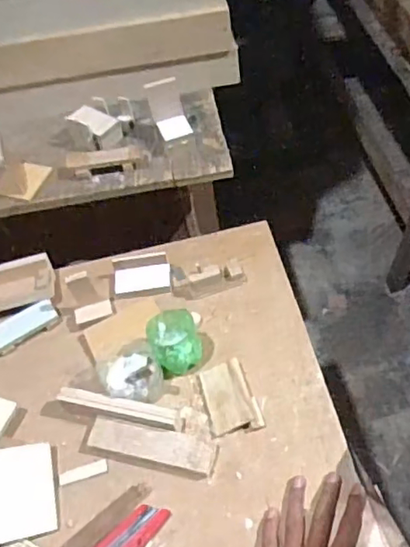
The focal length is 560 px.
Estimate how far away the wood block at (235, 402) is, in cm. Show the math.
Endpoints: (233, 357), (255, 429)
Actual span ≈ 8.8 cm
Apparent span = √((255 − 233)² + (429 − 357)²) = 75 px
Depth = focal length × actual span ÷ apparent span = 560 × 8.8 ÷ 75 = 65.7 cm
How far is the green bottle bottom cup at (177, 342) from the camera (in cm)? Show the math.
Endpoints: (161, 312), (190, 370)
Actual span ≈ 7.8 cm
Apparent span = √((190 − 161)² + (370 − 312)²) = 65 px
Depth = focal length × actual span ÷ apparent span = 560 × 7.8 ÷ 65 = 67.2 cm
